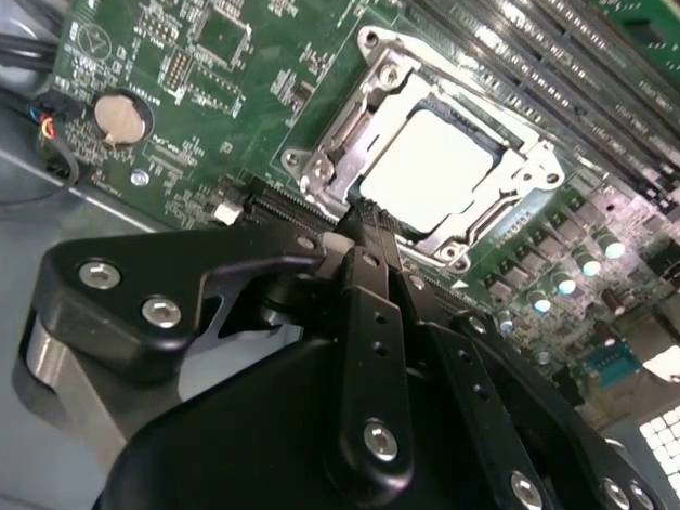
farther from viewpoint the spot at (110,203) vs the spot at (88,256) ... the spot at (110,203)
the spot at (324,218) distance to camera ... 196 mm
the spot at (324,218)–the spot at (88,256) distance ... 130 mm
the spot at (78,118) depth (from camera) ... 175 mm
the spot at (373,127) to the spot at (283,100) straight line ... 37 mm
